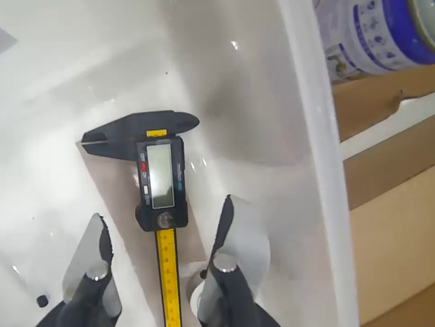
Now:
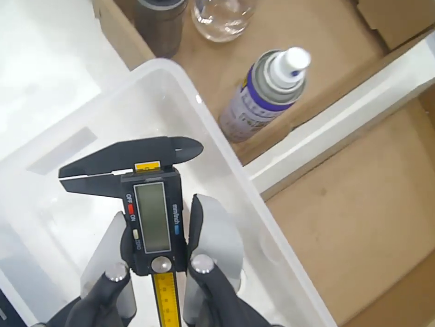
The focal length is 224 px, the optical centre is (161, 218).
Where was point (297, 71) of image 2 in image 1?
out of view
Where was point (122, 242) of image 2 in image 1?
moved
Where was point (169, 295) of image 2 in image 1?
moved
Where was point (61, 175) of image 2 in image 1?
moved
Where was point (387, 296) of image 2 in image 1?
[388, 317]
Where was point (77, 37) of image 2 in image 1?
out of view
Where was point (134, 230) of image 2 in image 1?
moved
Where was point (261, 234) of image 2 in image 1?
[310, 285]
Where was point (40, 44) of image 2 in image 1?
out of view
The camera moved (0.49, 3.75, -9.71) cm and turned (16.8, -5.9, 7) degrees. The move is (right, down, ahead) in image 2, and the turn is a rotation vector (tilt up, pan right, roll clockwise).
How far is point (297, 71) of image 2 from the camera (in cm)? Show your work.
Match in image 1: out of view, so can't triangulate
Depth by eye ≈ 14.3 cm
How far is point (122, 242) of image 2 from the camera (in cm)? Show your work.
Match in image 1: it moved, so can't triangulate
Depth by eye ≈ 10.4 cm
